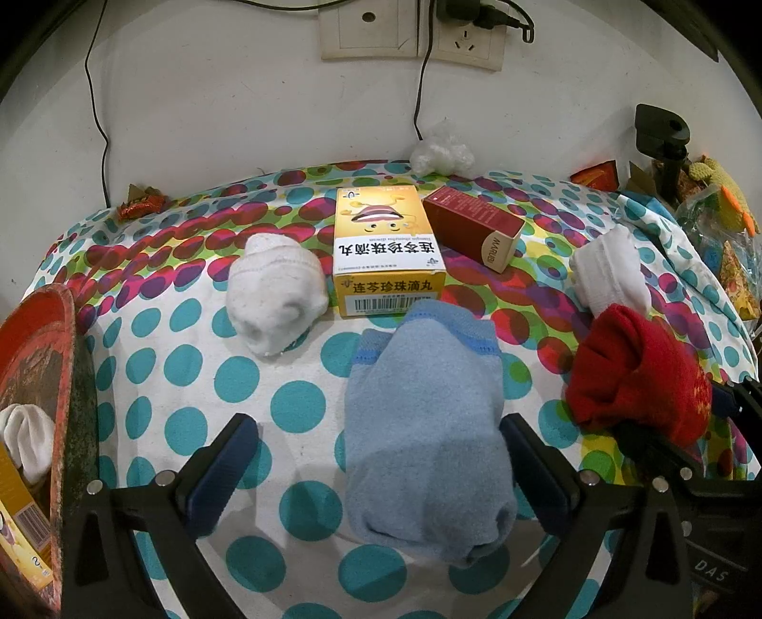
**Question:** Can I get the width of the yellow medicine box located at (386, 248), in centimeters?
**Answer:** Roughly 5 cm

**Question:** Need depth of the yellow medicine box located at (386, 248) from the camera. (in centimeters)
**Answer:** Roughly 13 cm

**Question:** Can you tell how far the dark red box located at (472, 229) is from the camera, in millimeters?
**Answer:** Roughly 159 mm

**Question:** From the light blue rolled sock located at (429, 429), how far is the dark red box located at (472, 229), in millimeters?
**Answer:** Roughly 127 mm

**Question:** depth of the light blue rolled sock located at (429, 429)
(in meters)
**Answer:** Roughly 0.08 m

